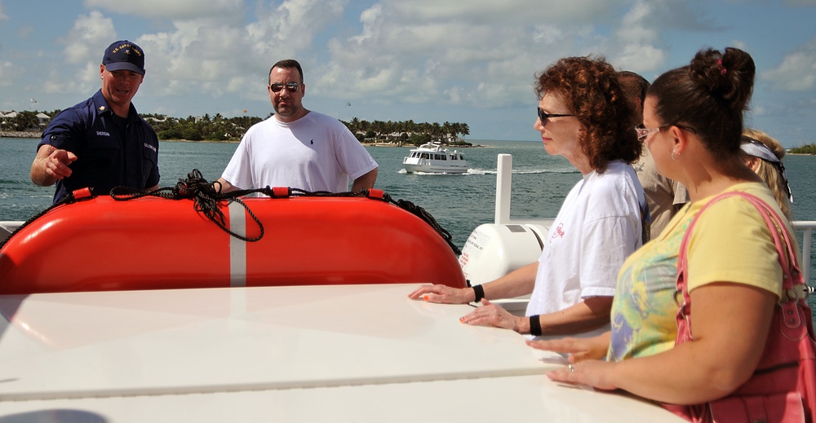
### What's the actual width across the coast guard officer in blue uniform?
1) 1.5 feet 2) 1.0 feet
1) 1.5 feet

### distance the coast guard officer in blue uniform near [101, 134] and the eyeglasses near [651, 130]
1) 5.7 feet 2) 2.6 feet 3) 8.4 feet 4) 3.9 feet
3) 8.4 feet

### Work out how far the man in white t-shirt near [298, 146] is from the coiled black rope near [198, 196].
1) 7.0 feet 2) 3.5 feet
2) 3.5 feet

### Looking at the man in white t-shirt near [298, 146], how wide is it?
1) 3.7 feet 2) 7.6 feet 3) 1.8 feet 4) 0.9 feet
3) 1.8 feet

